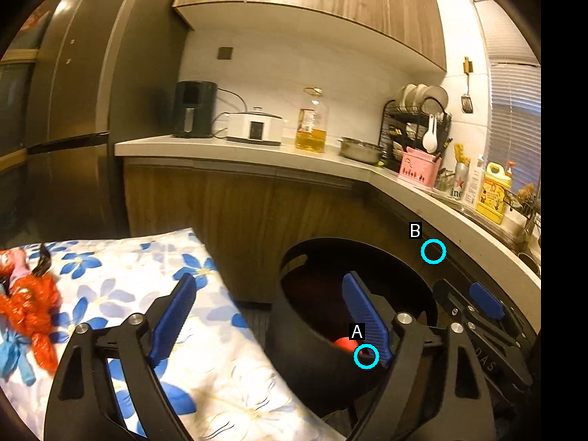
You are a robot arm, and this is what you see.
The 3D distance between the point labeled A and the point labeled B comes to forty centimetres.
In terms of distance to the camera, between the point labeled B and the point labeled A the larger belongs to the point labeled B.
